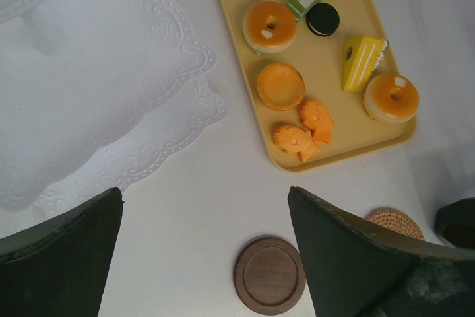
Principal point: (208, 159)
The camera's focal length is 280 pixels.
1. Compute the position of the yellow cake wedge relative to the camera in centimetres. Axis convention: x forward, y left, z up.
(37.6, -20.8, 12.8)
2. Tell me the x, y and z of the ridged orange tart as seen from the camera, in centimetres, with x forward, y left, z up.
(36.4, -9.2, 9.4)
